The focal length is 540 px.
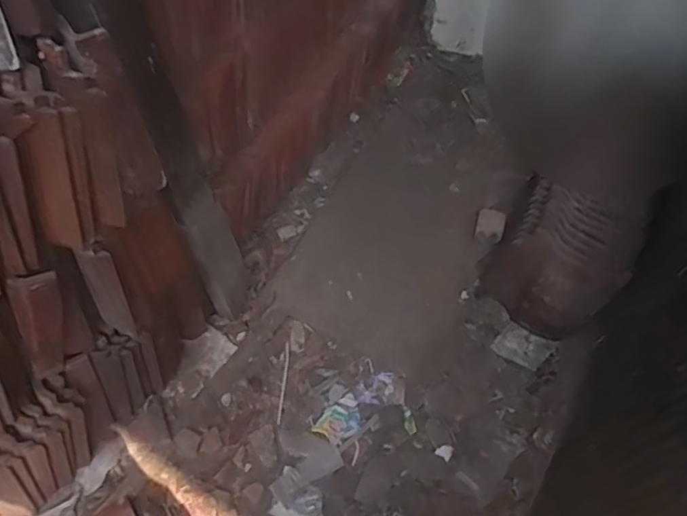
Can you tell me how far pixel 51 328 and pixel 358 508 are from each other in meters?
0.82

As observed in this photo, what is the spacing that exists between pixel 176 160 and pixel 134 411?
74.4 centimetres

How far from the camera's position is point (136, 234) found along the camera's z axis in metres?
1.07

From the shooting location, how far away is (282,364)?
5.063ft

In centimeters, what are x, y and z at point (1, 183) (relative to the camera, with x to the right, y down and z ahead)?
(-53.8, -11.7, 84.9)

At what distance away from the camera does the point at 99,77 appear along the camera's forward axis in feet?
2.67

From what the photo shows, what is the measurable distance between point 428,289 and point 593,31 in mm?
1388

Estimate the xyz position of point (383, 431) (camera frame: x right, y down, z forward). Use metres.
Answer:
(0.106, 0.463, 1.444)

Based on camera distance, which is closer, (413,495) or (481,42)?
(413,495)

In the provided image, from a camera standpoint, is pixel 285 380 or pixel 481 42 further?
pixel 481 42

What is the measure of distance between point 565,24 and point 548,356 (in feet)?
4.82

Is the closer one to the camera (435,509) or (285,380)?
(435,509)

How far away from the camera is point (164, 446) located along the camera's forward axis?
4.557 ft

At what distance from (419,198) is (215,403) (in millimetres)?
1159

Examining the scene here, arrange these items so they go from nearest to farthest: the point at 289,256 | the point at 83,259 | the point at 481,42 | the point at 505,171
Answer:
the point at 83,259, the point at 289,256, the point at 505,171, the point at 481,42

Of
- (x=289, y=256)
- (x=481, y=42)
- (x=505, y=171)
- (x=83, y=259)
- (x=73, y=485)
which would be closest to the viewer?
(x=83, y=259)

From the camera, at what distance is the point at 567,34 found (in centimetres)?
229.2

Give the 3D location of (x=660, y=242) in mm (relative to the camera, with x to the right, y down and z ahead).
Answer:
(815, -39, 1390)

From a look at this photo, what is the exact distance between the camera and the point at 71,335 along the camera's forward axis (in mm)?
1179

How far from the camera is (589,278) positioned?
4.929 feet

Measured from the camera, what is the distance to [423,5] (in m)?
2.37

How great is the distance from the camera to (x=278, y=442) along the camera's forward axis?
1418 millimetres

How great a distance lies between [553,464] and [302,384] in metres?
0.68
